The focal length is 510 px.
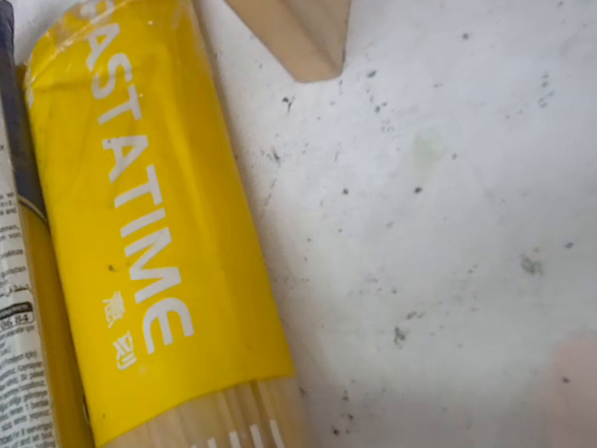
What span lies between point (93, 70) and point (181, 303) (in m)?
0.090

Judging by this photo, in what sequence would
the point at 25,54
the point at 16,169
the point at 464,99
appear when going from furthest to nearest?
the point at 25,54, the point at 16,169, the point at 464,99

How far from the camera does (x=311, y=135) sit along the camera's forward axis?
16.6 cm

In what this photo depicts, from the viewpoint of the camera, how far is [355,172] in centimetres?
15.7

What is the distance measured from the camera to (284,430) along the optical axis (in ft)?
0.410

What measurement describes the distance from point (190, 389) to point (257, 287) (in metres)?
0.034

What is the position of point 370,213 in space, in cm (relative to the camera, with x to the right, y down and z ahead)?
(1.9, -0.1, 15.3)

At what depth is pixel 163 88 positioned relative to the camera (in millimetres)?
165

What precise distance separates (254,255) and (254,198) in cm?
2.6

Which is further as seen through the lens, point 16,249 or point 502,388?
point 16,249

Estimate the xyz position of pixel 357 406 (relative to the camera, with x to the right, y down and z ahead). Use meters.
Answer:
(0.016, 0.049, 0.141)

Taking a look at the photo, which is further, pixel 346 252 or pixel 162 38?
pixel 162 38

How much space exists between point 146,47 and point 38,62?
49 mm

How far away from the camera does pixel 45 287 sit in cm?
15.8

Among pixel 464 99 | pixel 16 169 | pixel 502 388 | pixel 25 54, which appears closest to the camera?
pixel 502 388

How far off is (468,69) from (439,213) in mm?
36

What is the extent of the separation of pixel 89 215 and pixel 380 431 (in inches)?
4.22

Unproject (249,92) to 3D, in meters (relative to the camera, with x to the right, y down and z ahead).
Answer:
(-0.018, -0.040, 0.180)

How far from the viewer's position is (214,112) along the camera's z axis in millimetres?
170

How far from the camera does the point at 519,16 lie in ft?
0.488

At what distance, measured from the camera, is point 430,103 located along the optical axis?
15.3cm

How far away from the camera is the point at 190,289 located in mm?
135

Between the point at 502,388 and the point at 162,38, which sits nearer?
the point at 502,388
